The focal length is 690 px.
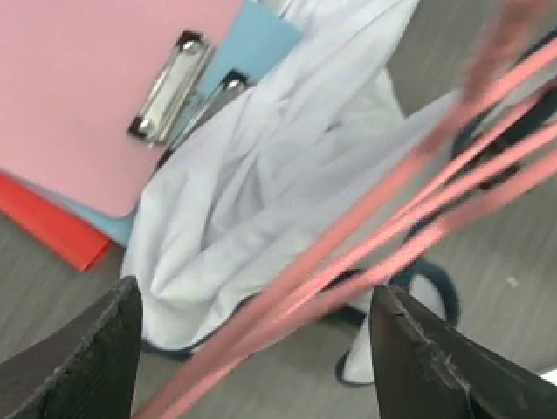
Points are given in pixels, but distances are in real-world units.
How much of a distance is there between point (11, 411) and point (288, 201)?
0.37 m

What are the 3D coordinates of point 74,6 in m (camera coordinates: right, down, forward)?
(-0.158, -0.158, 0.529)

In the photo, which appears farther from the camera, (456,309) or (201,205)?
(456,309)

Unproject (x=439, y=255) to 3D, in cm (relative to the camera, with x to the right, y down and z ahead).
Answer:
(12.5, 3.6, 53.3)

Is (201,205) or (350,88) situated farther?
(350,88)

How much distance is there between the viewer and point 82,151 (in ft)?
1.63

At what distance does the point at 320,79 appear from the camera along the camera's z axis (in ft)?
1.69

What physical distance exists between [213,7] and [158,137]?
0.12 meters

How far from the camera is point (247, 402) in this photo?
0.49 meters

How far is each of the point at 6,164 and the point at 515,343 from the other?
0.40 metres

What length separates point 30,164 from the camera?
1.612 ft

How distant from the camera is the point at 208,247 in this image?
1.430 ft

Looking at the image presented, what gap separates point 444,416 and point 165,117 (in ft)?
1.44

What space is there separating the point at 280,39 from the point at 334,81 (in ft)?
0.20

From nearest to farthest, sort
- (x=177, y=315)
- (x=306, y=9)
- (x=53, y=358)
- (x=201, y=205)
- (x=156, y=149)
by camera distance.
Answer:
(x=53, y=358), (x=177, y=315), (x=201, y=205), (x=156, y=149), (x=306, y=9)

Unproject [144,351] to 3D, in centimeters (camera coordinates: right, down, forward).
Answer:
(-9.7, 10.2, 49.2)

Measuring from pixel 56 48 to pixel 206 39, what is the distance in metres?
0.11

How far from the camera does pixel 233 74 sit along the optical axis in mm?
523

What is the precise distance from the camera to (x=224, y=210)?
1.537 feet

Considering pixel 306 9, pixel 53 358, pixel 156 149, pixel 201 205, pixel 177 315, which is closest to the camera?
pixel 53 358

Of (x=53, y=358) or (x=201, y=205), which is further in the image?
(x=201, y=205)

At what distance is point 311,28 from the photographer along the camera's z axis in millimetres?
541

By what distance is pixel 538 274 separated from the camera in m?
0.54
